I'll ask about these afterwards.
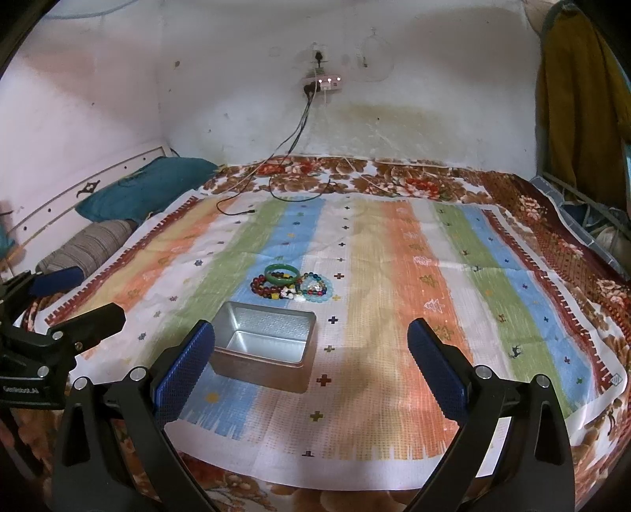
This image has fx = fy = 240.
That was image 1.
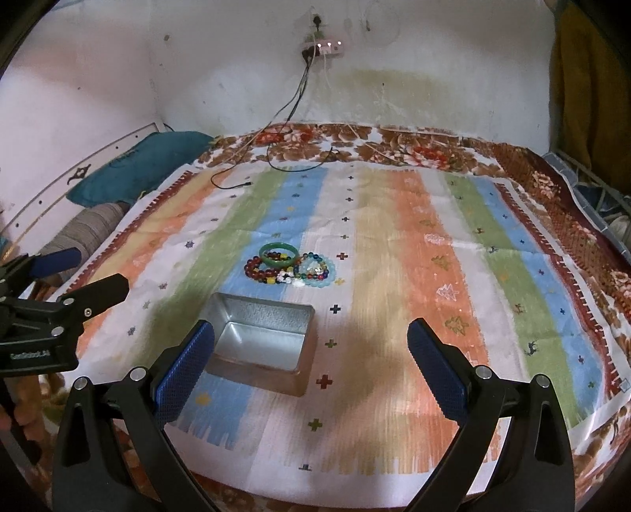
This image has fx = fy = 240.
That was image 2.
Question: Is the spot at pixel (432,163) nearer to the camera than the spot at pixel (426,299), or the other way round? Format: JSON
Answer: {"estimate": "spot at pixel (426,299)"}

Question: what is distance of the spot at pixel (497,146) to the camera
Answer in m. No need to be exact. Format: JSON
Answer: {"estimate_m": 0.76}

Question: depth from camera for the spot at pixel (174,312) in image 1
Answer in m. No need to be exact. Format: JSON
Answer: {"estimate_m": 0.39}

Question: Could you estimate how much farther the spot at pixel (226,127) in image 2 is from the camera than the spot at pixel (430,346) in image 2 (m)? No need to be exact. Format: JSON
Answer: {"estimate_m": 0.94}

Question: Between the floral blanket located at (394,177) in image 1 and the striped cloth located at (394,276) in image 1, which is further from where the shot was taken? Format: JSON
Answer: {"estimate": "floral blanket"}

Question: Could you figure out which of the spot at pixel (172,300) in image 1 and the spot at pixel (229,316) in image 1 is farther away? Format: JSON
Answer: {"estimate": "spot at pixel (172,300) in image 1"}

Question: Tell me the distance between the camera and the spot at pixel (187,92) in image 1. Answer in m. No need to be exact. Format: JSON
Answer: {"estimate_m": 0.97}

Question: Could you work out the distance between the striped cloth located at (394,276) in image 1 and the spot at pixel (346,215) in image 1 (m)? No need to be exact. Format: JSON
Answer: {"estimate_m": 0.31}

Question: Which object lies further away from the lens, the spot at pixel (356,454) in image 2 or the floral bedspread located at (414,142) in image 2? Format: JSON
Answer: {"estimate": "floral bedspread located at (414,142) in image 2"}

